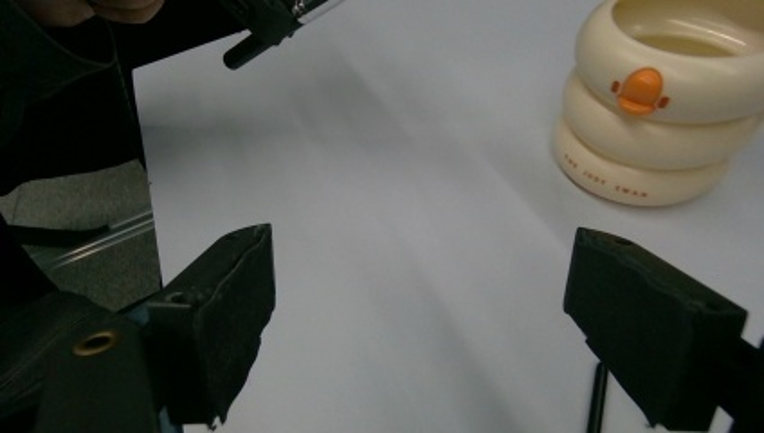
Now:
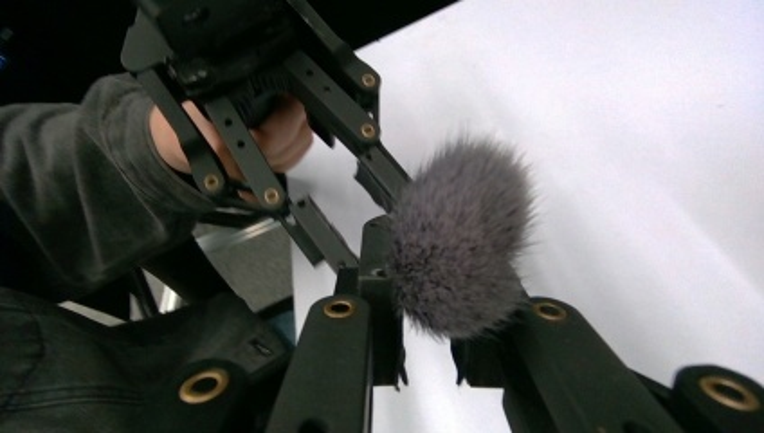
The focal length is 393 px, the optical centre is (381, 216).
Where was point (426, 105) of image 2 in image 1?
[288, 90]
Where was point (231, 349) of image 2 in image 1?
hidden
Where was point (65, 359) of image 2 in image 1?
out of view
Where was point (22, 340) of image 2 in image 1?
out of view
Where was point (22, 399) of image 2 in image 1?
out of view
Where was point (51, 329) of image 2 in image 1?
out of view
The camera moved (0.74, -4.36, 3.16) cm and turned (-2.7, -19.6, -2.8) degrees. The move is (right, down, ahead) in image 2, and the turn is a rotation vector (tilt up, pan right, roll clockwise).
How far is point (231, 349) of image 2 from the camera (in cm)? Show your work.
Same point in image 1: hidden, so can't triangulate
Depth: about 34.1 cm
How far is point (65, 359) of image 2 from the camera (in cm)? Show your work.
Same point in image 1: out of view, so can't triangulate
Depth: about 27.7 cm
